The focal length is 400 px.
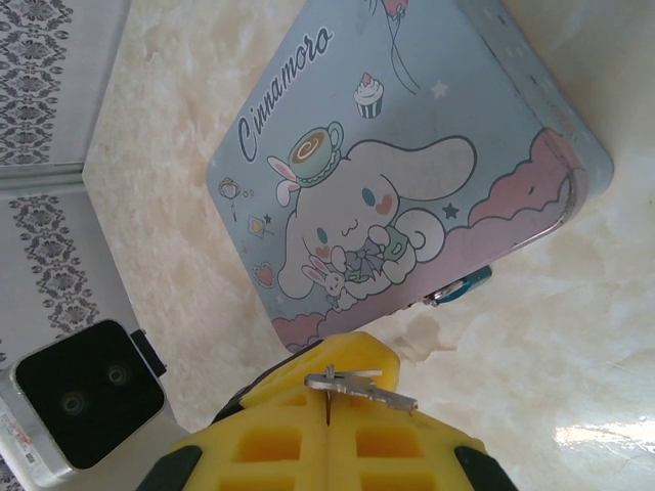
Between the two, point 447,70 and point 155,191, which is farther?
point 155,191

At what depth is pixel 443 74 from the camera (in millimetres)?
133

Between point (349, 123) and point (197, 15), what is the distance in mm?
269

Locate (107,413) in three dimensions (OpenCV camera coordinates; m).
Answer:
(-0.076, 0.056, 0.137)

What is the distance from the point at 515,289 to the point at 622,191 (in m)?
0.067

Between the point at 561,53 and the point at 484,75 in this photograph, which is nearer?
the point at 484,75

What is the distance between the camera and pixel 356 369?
121mm

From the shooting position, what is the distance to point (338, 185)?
0.582ft

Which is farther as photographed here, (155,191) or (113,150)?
(113,150)

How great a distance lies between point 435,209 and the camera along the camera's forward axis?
0.482 ft

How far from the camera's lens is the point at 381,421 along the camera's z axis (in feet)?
0.233

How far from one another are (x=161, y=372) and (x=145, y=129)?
0.380 metres

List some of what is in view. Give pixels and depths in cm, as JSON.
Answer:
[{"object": "tin", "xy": [408, 174], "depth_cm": 15.2}, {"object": "key", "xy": [359, 386], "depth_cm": 8.1}]

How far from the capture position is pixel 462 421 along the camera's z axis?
0.248 m

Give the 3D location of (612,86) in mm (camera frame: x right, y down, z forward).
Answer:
(116, -67, 162)

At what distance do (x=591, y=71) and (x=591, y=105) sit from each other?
0.014 m

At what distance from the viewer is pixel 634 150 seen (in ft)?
0.531

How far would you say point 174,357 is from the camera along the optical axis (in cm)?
56.8
